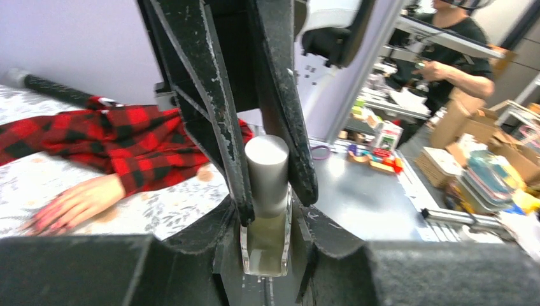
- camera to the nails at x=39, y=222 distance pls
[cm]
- About 44.4 centimeters
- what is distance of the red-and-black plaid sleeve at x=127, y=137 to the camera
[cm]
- About 61.8 centimeters
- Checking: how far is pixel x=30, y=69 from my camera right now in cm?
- About 72.3 centimeters
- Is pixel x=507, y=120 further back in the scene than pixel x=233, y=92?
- Yes
